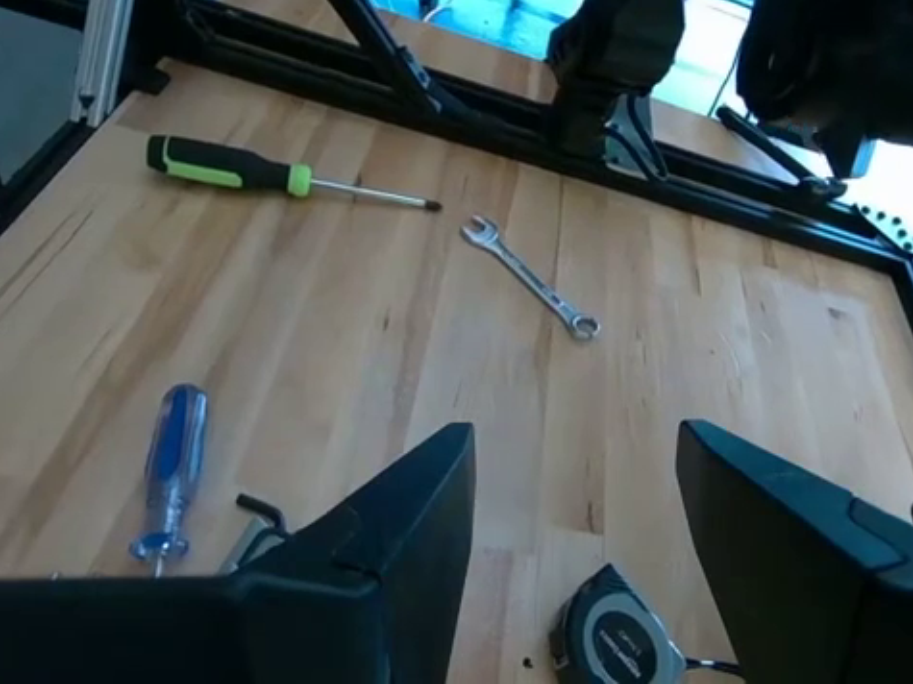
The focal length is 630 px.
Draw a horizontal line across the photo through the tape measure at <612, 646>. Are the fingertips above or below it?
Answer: above
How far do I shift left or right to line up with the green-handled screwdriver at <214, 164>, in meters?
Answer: 0.23m left
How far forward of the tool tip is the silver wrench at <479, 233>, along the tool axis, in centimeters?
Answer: 40cm
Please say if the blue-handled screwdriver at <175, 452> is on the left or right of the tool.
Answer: left
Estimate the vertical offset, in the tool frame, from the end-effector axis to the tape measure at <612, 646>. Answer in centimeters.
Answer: 20cm down
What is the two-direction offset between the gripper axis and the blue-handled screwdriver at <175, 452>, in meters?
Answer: 0.19m left, 0.11m down
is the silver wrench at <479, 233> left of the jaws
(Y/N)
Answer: Y
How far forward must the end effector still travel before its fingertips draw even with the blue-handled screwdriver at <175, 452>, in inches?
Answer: 7in
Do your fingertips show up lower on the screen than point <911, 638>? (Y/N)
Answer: N
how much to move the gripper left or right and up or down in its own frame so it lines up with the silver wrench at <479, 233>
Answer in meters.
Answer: 0.05m left, 0.04m down
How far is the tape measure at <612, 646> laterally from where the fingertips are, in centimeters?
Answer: 3cm right
